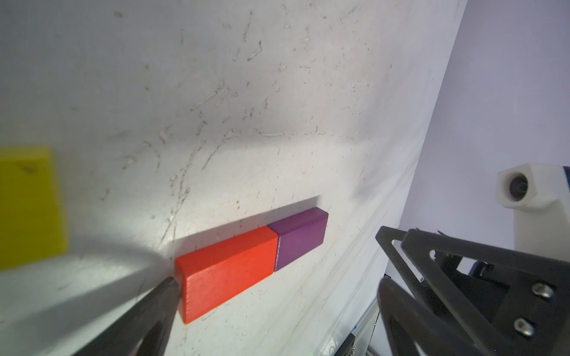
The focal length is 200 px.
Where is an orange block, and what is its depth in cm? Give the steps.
Location: (220, 270)
Endpoints: (211, 245), (239, 293)
Apparent span = √((239 - 211)² + (293 - 245)²) = 56 px
Physical span ≈ 3.2 cm
Depth = focal length × physical span / apparent span = 200 × 3.2 / 56 = 11.4 cm
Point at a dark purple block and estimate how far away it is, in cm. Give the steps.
Location: (299, 230)
Endpoints: (291, 216), (305, 253)
Apparent span = √((305 - 291)² + (253 - 216)²) = 40 px
Physical span ≈ 3.2 cm
Depth = focal length × physical span / apparent span = 200 × 3.2 / 40 = 16.0 cm
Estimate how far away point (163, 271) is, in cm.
9.8
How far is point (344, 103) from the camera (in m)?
0.166
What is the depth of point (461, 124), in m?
0.402
